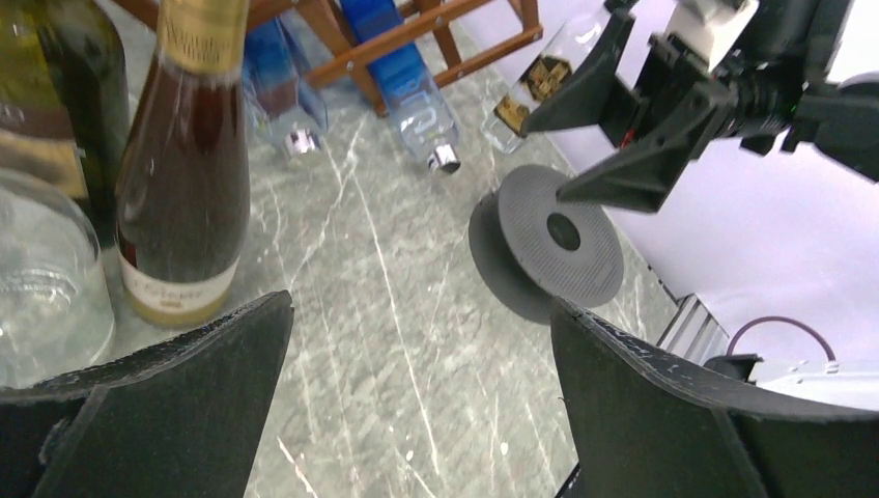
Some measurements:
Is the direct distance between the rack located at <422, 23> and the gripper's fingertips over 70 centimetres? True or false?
False.
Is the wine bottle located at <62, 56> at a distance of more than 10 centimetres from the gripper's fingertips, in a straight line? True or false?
True.
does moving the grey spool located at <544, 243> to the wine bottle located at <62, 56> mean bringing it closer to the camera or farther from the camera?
Closer.
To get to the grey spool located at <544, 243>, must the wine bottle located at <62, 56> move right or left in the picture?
Right.
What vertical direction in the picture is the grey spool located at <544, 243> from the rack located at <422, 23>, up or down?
Down.
